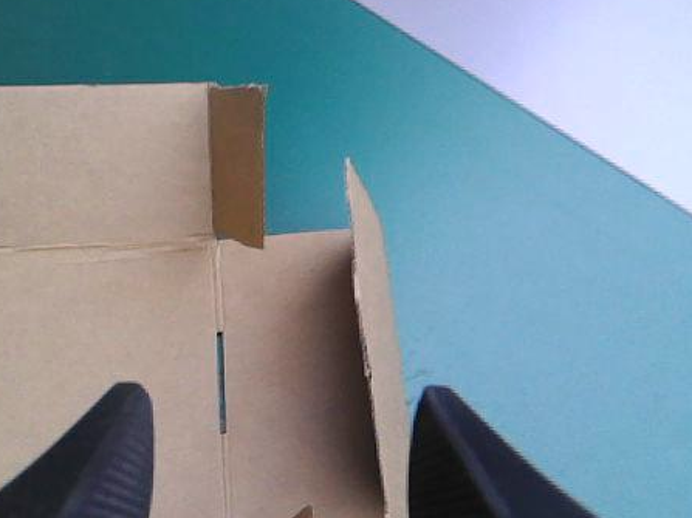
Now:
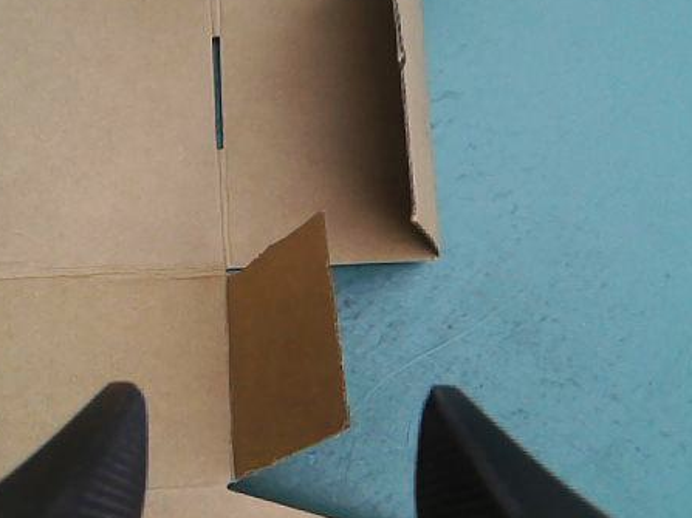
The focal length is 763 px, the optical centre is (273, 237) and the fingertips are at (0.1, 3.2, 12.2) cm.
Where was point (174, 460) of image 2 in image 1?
out of view
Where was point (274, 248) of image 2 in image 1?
out of view
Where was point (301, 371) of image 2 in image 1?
out of view
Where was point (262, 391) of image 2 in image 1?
out of view
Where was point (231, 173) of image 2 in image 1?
[232, 457]
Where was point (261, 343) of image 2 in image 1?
out of view
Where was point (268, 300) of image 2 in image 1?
out of view
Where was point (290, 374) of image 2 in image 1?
out of view
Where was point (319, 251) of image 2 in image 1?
out of view
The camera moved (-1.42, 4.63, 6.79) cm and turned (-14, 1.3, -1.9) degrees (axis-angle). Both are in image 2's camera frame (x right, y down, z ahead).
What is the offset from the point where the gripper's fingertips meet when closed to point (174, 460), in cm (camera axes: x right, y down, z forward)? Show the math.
In image 1: out of view, so can't triangulate
Estimated depth ~ 34.4 cm
Right of the camera = (x - centre x) * depth / focal length = (174 - 273) * 34.4 / 763 = -4.5 cm
Down from the camera = (y - centre y) * depth / focal length = (460 - 237) * 34.4 / 763 = 10.1 cm
Offset = (right, down, depth) - fingertips = (-4.5, 10.1, 34.4) - (0.1, 3.2, 12.2) = (-4.6, 6.9, 22.2) cm
Would the fingertips close on that exact spot? no
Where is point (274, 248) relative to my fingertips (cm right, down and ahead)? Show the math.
In image 1: out of view, so can't triangulate
Estimated depth ~ 33.0 cm
Right of the camera = (x - centre x) * depth / focal length = (274 - 273) * 33.0 / 763 = 0.0 cm
Down from the camera = (y - centre y) * depth / focal length = (248 - 237) * 33.0 / 763 = 0.5 cm
Offset = (right, down, depth) - fingertips = (0.0, 0.5, 33.0) - (0.1, 3.2, 12.2) = (-0.1, -2.7, 20.8) cm
Would the fingertips close on that exact spot? no
